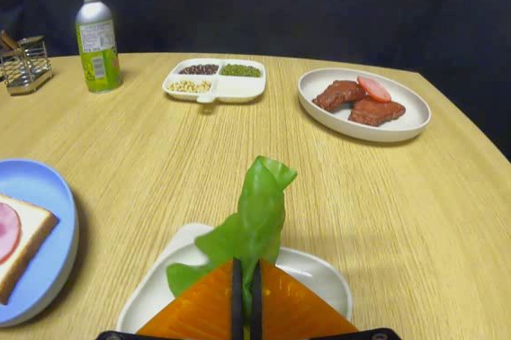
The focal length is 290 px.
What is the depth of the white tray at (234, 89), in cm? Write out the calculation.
Real size ≈ 16.9 cm
Edge pixels: (164, 80), (265, 80)
Size in the image = 265 - 164 = 101 px
Depth = focal length · real size / size in the image = 290 · 16.9 / 101 = 48.5 cm
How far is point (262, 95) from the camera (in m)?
0.47
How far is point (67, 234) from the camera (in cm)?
20.9
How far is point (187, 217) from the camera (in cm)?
25.0
